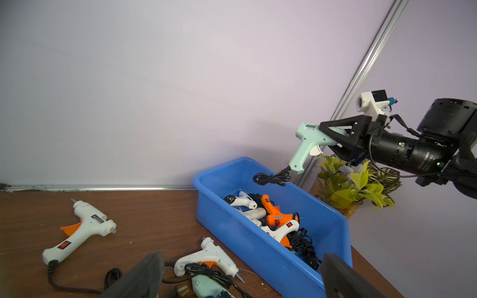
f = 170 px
Operator: how far should the hand go to the side and up or down to be in front of the bright blue box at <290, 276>
(Unit: cm) Reply in plain English.
Robot: Roughly 10.3 centimetres to the right and 25.1 centimetres down.
Operator: What's the camera's distance to the bright blue box? (Unit: cm) Reply in plain English.
Robot: That's 32.9 centimetres.
Operator: If the hand keeps moving straight where it points, how far until the fingertips are level with the glue gun at <93, 225>? (Unit: cm) Reply in plain English.
Robot: It's 19.1 centimetres.
Operator: Compute the lateral displacement of the glue gun at <93, 225> from the center of the fingertips. (Unit: cm) Reply in plain English.
Robot: It's 30.2 centimetres to the left.
